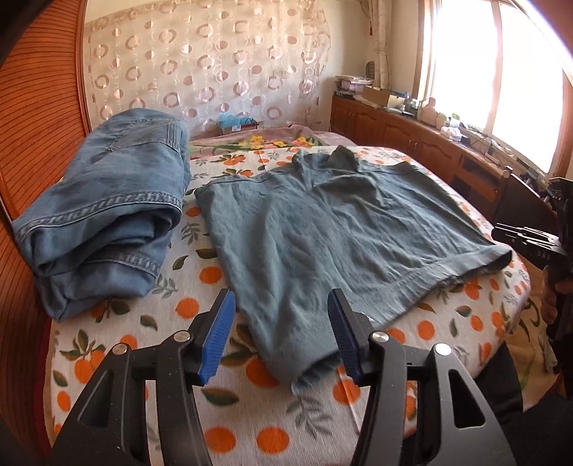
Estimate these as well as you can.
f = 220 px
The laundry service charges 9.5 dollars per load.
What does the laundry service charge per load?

The laundry service charges 9.5 dollars per load.

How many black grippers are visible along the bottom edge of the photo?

There are two black grippers along the bottom edge of the photo.

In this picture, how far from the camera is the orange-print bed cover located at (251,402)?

Maybe 4.8in.

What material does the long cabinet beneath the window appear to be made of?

The long cabinet appears to be made of wood.

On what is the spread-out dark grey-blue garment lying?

The garment is lying on a bed covered with a patterned sheet.

